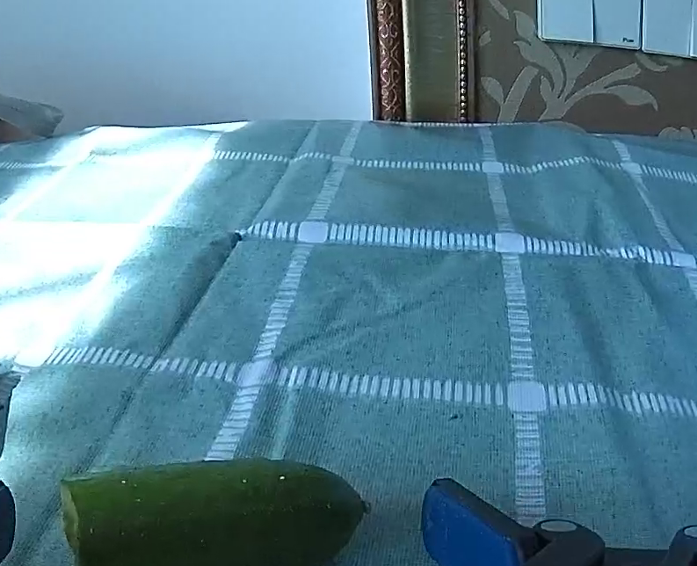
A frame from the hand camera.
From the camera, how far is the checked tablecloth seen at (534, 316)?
Its depth is about 9.7 in.

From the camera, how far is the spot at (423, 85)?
Its depth is about 20.0 in.

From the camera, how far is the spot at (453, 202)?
Its depth is about 13.5 in.

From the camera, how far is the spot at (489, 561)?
Its depth is about 3.9 in.

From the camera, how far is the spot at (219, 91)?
Its depth is about 23.2 in.

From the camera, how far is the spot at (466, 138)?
Its depth is about 17.0 in.

